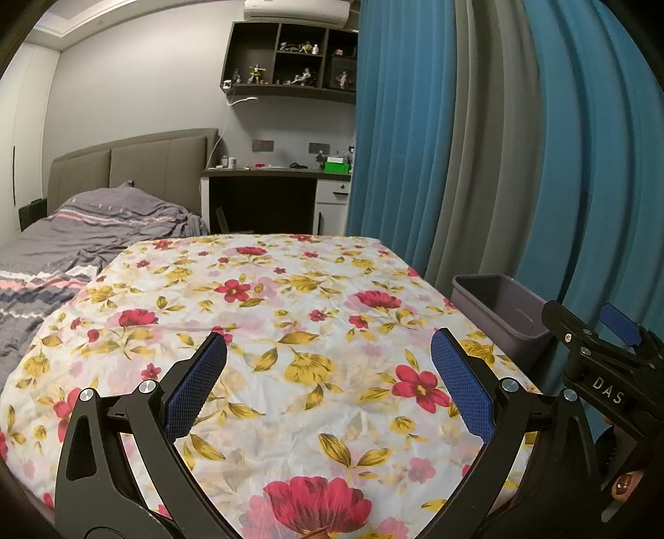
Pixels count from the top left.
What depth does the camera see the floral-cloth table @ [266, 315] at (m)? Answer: About 0.391 metres
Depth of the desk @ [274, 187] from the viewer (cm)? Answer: About 163.2 centimetres
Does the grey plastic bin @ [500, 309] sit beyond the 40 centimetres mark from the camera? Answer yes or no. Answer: Yes
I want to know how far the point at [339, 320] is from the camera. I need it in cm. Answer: About 40.0 centimetres
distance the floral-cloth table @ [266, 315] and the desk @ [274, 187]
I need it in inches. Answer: About 55.4 inches
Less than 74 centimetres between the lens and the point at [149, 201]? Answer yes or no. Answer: No
